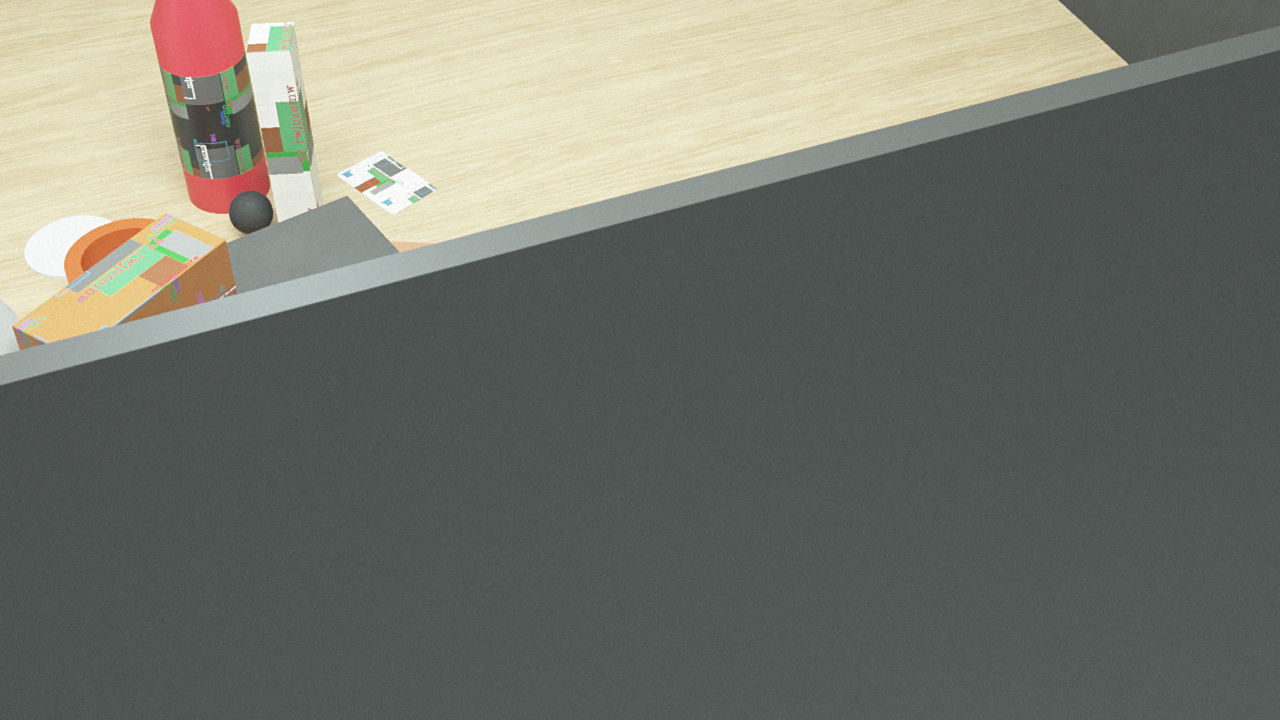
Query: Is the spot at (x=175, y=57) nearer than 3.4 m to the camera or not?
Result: yes
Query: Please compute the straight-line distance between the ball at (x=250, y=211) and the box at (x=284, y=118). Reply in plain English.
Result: Around 0.11 m, point to point.
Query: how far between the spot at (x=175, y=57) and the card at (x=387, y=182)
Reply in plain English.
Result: Just about 0.24 m.
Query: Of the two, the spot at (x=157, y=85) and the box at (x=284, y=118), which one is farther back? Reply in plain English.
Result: Looks like the spot at (x=157, y=85).
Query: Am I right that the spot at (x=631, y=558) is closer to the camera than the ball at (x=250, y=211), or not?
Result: yes
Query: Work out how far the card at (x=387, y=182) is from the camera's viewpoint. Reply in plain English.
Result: 1.70 m from the camera.
